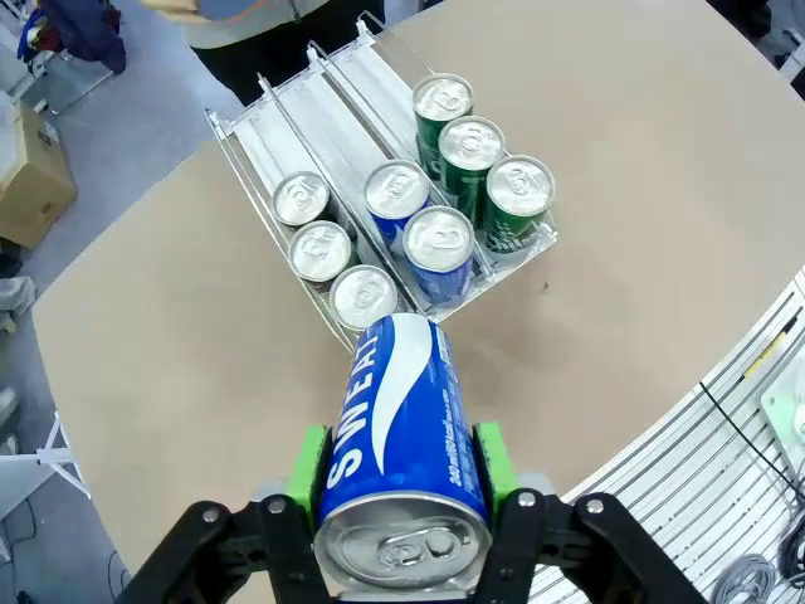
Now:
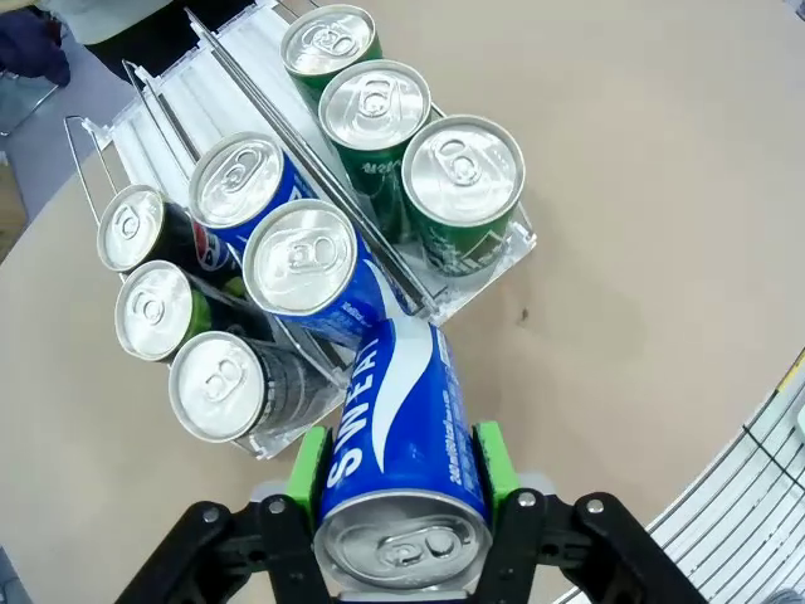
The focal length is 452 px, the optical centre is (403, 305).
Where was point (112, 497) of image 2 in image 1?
[214, 411]
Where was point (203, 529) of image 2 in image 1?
on the gripper
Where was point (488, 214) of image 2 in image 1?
[534, 211]
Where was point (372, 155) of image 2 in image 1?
[469, 172]
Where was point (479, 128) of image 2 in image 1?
[530, 163]
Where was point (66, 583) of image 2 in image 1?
[145, 493]
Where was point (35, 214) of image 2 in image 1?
[85, 191]
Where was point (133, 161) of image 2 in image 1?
[256, 151]
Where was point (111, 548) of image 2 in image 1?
[203, 455]
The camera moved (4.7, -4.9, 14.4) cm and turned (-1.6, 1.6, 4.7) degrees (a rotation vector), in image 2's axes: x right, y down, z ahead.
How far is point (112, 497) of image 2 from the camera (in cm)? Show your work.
Match in image 1: (214, 411)
Lens distortion: too large to triangulate
Estimated depth: about 32.2 cm
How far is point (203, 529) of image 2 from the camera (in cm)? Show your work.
Match in image 1: it moves with the camera, so can't triangulate
Estimated depth: about 9.2 cm
